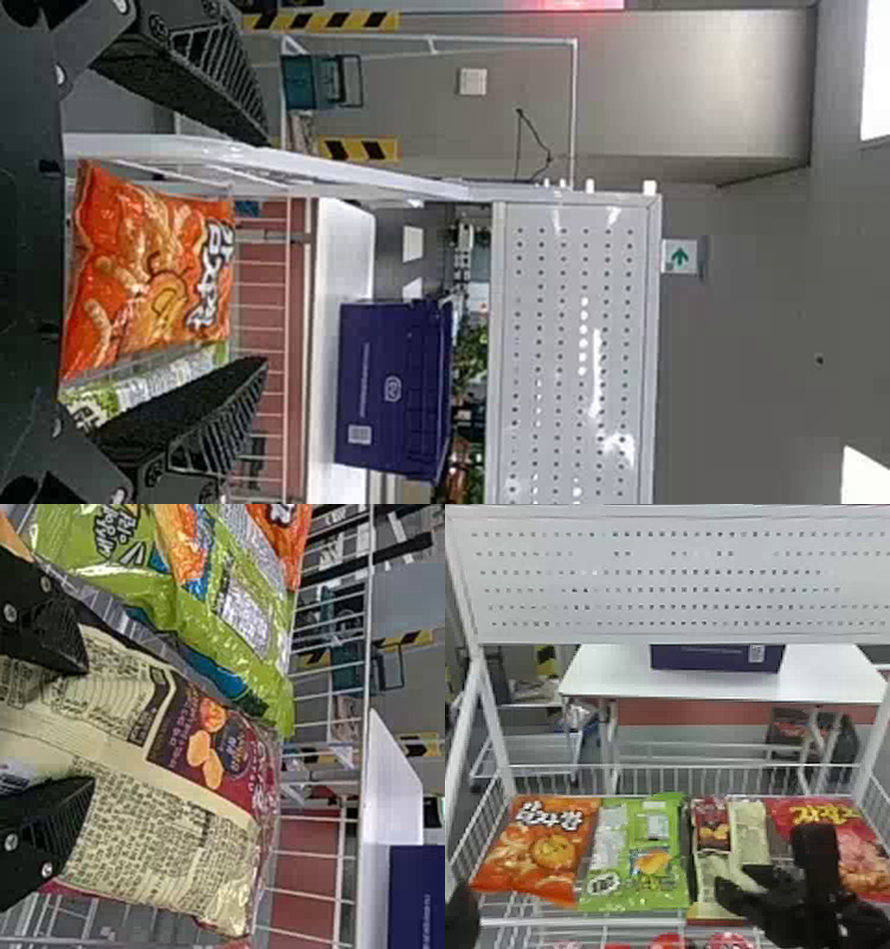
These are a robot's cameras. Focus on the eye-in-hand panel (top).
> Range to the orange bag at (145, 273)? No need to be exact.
0.3 m
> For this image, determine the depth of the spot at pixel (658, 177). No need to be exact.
2.6 m
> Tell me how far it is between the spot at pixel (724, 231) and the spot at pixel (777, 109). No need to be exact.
0.9 m
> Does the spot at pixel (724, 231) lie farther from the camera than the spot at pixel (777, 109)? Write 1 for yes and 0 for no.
1
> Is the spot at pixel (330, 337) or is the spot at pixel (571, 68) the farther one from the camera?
the spot at pixel (571, 68)
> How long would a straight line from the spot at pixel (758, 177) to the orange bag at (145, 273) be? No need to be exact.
2.9 m
